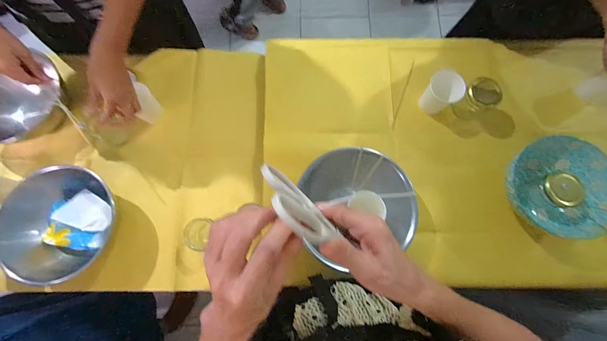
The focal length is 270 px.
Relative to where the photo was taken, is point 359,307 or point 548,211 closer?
point 359,307

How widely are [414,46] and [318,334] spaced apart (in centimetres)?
69.3

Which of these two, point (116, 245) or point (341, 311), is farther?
point (116, 245)

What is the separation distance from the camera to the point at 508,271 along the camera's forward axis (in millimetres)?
639

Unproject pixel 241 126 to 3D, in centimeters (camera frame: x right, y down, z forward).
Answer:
(-15.8, -11.2, 69.8)

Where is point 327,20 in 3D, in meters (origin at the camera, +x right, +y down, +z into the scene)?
(0.129, -0.820, 1.495)

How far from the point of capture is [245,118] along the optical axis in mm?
701

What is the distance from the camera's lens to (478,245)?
0.649 metres

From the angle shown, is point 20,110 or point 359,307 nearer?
point 359,307

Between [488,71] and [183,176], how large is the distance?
797mm

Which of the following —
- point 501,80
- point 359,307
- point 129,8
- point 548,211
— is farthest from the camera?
point 501,80

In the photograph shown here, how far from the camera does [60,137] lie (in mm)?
670

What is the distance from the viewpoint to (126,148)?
678 mm

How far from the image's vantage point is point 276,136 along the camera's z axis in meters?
0.636

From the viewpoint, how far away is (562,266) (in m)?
0.606

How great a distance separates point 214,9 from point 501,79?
1.697 m

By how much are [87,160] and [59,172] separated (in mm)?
108

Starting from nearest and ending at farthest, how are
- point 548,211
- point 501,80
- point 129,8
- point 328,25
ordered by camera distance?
point 129,8 < point 548,211 < point 501,80 < point 328,25

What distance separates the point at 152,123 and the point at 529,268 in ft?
3.159

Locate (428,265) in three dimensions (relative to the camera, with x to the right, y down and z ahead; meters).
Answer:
(0.273, 0.207, 0.599)

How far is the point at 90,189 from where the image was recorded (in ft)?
2.069

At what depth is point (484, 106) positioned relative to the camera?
23.55 inches

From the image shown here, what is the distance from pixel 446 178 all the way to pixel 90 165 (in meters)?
0.858
